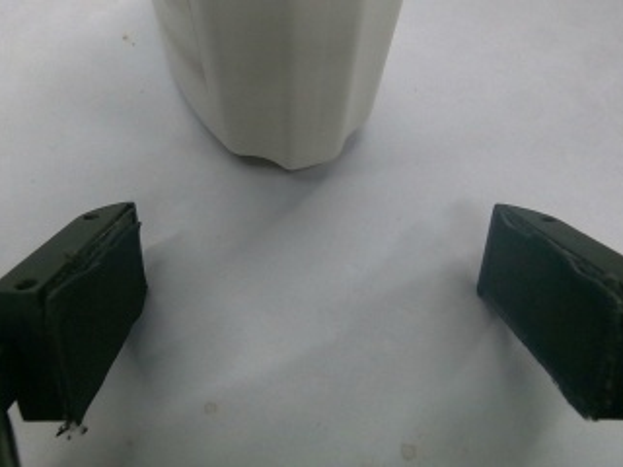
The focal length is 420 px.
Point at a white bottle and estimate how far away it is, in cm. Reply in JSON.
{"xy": [275, 61], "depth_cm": 8.2}
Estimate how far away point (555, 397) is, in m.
0.095
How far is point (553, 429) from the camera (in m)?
0.092
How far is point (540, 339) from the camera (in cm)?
7.7
